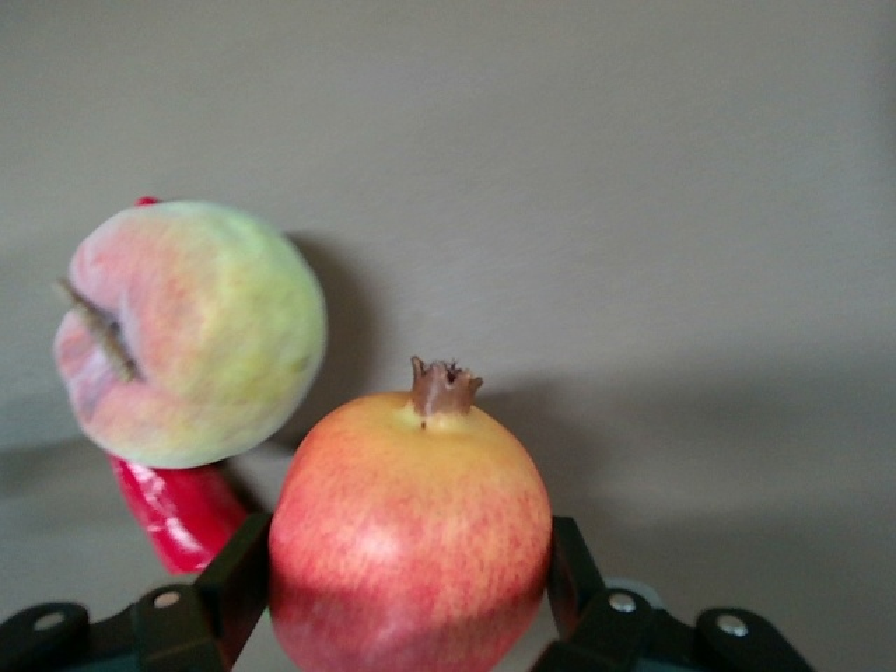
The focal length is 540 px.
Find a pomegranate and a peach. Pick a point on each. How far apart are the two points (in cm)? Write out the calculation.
Pomegranate: at (412, 524), depth: about 11.3 cm
Peach: at (191, 339), depth: about 13.9 cm
Gap in the image plane: about 7.0 cm
Depth gap = 13.9 - 11.3 = 2.6 cm
Distance = sqrt(gap in the image plane^2 + depth gap^2) = sqrt(7.0^2 + 2.6^2) = 7.5 cm
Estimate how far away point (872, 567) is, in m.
0.170
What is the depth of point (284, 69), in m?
0.213
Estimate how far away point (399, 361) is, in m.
0.200
